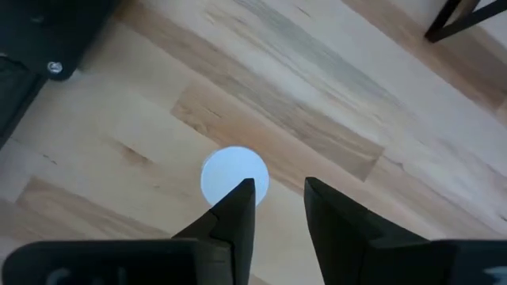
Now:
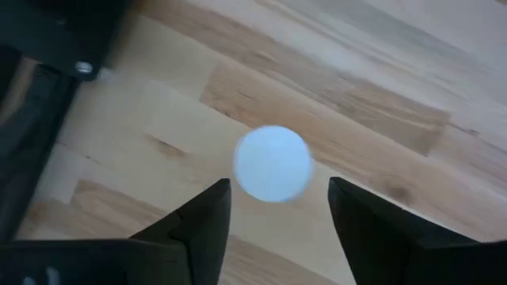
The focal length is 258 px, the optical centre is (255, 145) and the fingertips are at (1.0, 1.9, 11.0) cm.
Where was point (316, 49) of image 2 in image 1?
[279, 78]
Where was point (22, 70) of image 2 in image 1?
out of view
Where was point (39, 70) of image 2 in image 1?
[3, 63]
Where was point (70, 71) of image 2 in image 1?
[38, 69]
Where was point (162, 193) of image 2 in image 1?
[123, 198]
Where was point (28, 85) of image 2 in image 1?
out of view
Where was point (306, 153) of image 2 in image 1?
[267, 173]
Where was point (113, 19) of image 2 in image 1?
[94, 25]
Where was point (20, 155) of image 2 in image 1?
out of view
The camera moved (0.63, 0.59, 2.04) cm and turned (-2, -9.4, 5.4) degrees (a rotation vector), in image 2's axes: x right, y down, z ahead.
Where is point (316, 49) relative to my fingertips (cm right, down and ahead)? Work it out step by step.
Match in image 1: (279, 78)
Lens distortion: small, but the point shifts too little to triangulate reliably
Depth by eye ~ 20.8 cm
Right of the camera = (x - centre x) * depth / focal length = (316 - 255) * 20.8 / 258 = 4.9 cm
Down from the camera = (y - centre y) * depth / focal length = (49 - 145) * 20.8 / 258 = -7.7 cm
From the fingertips = (right, down, depth) - fingertips = (4.9, -7.7, 20.8) - (1.0, 1.9, 11.0) = (3.9, -9.6, 9.8) cm
Between the fingers? no
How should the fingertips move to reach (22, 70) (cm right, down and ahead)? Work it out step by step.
Match in image 1: out of view, so can't triangulate
Depth by eye ~ 21.5 cm
Right of the camera ~ -19.8 cm
Down from the camera ~ -6.4 cm
From the fingertips = (right, down, depth) - fingertips = (-19.8, -6.4, 21.5) - (1.0, 1.9, 11.0) = (-20.8, -8.3, 10.5) cm
Between the fingers? no
